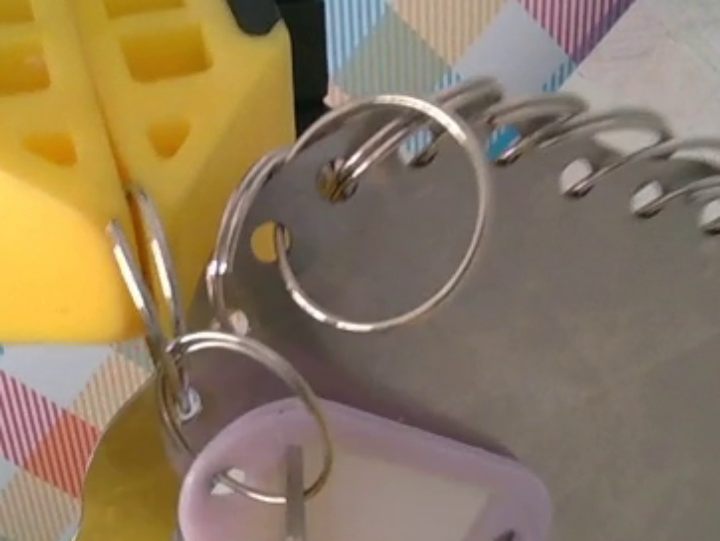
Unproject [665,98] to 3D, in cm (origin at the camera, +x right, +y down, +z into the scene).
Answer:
(22.7, -12.7, 62.4)

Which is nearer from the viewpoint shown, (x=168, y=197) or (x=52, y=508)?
(x=168, y=197)

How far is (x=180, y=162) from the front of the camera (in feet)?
0.266

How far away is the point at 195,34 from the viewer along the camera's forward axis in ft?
0.318

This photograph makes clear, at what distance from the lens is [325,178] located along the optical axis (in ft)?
0.313

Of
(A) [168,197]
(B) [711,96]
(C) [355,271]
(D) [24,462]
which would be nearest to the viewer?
(A) [168,197]

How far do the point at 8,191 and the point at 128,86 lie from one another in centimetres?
1.9

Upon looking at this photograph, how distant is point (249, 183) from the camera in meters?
0.087

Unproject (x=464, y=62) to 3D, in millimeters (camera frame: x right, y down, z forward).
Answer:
(101, -203, 807)

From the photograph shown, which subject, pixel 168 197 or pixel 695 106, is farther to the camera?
pixel 695 106

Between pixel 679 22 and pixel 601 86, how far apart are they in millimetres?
73

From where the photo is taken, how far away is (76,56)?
0.089m

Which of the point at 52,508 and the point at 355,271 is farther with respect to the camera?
the point at 52,508

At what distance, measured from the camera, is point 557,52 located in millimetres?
830

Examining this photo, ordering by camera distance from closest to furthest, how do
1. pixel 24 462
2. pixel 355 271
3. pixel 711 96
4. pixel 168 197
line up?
pixel 168 197 < pixel 355 271 < pixel 711 96 < pixel 24 462

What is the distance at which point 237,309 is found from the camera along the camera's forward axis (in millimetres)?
90

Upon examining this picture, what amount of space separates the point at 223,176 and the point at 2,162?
0.023 meters

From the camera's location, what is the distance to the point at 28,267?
0.080 meters

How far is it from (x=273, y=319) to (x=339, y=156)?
0.021m

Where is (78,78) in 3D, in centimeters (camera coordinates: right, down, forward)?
(-3.1, -2.1, 8.7)

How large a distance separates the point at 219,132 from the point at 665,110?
0.589m

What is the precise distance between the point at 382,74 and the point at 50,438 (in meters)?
0.512

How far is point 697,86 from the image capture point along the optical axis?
60.2cm
